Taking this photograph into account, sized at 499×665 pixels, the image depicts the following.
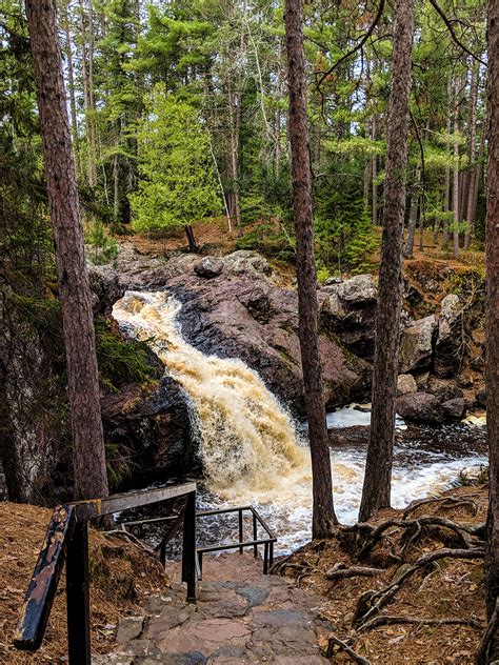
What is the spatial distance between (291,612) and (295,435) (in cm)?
1018

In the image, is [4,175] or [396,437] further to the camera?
[396,437]

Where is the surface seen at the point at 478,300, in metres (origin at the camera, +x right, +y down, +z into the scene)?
(9.29, -1.30, 20.00)

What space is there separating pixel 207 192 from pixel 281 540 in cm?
1955

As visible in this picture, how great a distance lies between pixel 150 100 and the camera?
24.9 m

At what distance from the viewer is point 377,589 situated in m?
4.52

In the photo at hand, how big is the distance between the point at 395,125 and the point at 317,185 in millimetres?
14208

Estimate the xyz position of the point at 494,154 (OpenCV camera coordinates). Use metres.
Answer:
(1.34, -0.98, 2.71)

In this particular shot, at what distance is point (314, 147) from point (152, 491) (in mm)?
27248

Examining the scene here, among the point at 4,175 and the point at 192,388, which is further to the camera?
the point at 192,388

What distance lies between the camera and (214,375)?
14.5 metres

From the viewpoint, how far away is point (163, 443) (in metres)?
11.9

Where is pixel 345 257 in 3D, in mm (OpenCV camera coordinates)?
(4748, -3710, 24297)

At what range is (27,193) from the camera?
6.50m

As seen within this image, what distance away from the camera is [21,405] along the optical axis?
687 centimetres

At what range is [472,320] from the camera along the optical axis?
65.8 feet

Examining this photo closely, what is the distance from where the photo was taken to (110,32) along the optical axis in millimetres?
30016

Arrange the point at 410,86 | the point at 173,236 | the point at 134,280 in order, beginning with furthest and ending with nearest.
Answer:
the point at 173,236 > the point at 134,280 > the point at 410,86

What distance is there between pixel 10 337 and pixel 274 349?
32.5 feet

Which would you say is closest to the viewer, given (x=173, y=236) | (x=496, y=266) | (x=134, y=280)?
(x=496, y=266)

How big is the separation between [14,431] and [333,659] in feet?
19.1

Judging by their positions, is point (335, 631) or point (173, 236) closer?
point (335, 631)

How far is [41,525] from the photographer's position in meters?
4.71
